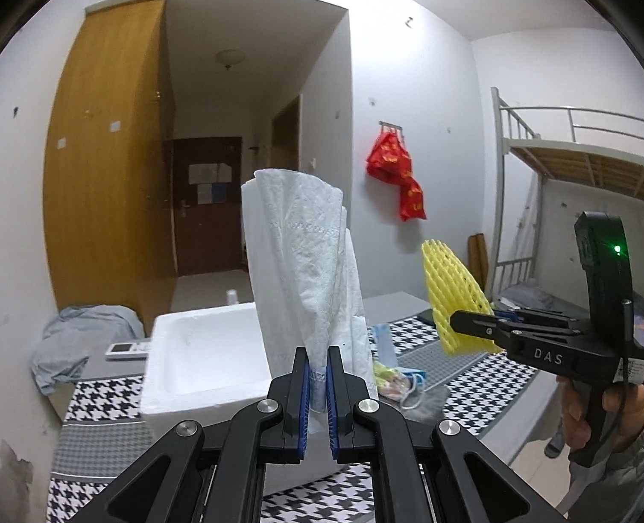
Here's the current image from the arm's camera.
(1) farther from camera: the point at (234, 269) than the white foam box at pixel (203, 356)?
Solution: yes
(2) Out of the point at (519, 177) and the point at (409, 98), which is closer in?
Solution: the point at (409, 98)
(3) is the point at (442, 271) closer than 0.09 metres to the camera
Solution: no
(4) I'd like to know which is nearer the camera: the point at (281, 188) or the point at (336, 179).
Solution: the point at (281, 188)
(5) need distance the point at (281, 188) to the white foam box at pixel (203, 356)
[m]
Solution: ~0.25 metres
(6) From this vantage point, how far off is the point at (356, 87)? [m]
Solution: ~1.39 metres
